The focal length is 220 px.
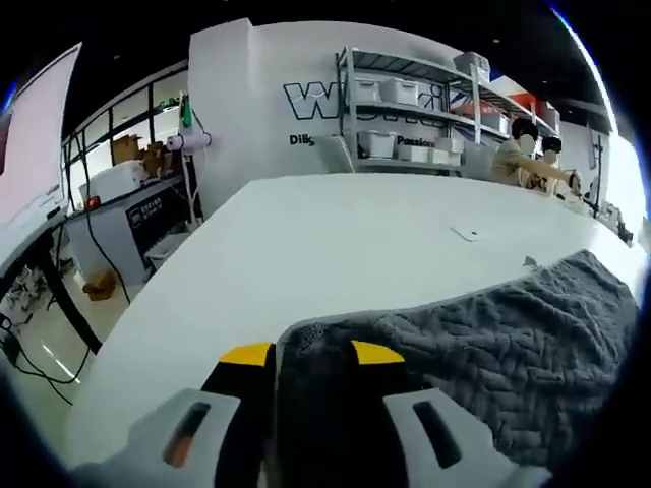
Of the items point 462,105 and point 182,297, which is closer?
point 182,297

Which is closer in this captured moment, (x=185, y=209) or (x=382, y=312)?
(x=382, y=312)

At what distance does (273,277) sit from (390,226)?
0.207 meters

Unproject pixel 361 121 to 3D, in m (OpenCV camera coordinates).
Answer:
(0.536, -1.613, 2.426)

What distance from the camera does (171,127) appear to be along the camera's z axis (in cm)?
250.7

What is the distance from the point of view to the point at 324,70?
206.0 centimetres

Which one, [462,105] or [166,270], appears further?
[462,105]

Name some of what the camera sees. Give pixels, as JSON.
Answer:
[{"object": "towel", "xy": [509, 346]}]

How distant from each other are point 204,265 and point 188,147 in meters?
2.007

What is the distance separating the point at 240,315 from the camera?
0.564 feet

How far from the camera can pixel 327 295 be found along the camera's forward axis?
0.195 meters

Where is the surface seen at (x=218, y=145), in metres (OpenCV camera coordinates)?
(-1.205, -1.175, 2.135)

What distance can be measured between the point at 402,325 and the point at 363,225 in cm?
22.7

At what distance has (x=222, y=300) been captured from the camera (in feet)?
0.618

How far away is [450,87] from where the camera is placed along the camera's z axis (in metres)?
2.061

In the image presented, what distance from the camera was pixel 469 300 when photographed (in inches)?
5.78

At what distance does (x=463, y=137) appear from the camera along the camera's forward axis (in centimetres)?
243.0

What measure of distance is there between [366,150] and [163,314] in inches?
93.81
